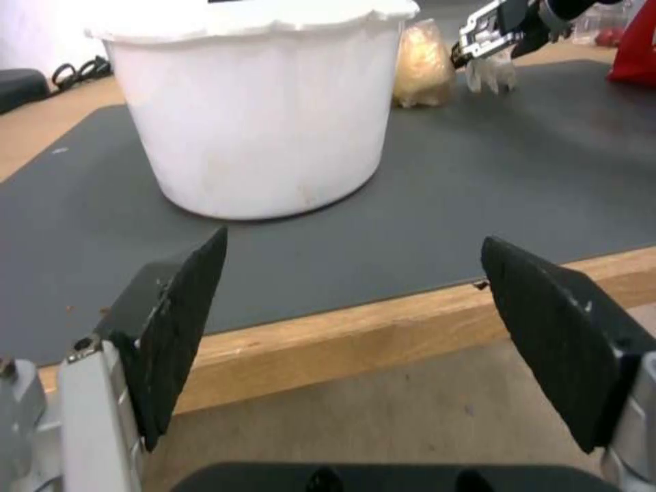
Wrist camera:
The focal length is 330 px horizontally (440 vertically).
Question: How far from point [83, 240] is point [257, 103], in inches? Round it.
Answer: ~5 in

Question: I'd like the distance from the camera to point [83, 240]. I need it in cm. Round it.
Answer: ~21 cm

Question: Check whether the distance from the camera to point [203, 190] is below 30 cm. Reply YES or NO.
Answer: YES

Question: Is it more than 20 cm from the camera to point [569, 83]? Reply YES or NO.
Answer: YES

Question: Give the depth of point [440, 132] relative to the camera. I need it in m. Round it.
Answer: ~0.32 m

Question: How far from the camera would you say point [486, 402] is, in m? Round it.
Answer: ~0.96 m

